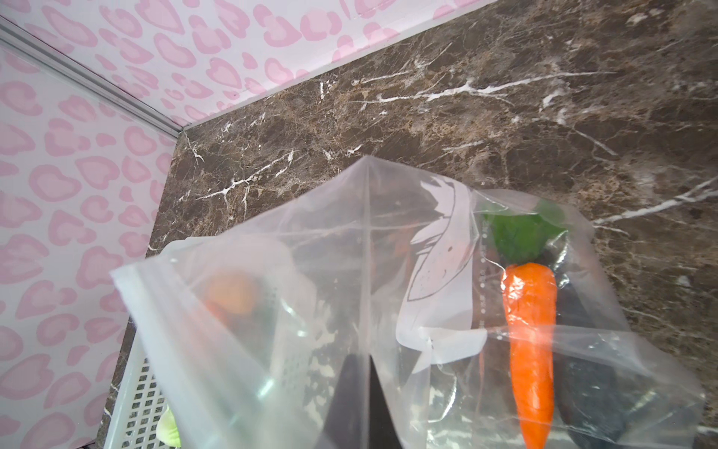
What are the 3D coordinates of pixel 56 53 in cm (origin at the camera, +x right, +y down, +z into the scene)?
(-62.0, -33.3, 52.1)

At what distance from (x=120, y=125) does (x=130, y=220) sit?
22.4cm

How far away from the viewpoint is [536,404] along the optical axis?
21.8 centimetres

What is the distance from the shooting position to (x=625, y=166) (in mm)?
242

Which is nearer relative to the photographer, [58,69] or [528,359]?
[528,359]

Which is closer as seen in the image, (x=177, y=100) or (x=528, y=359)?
(x=528, y=359)

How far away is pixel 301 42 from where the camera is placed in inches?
18.49

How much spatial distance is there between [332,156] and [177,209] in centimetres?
43.1

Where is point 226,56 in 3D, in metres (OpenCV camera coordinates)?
(-0.264, -0.321, 0.510)

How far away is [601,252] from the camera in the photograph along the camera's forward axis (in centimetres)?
23.3

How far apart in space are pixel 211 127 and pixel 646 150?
0.760 metres

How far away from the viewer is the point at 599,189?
246mm

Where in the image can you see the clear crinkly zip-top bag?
(272, 296)

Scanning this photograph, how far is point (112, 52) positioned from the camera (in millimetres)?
519

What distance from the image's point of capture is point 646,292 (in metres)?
0.214

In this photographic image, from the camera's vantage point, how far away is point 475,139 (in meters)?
0.314

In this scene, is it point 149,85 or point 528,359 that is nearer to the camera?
point 528,359

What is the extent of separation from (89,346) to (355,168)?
70.4cm
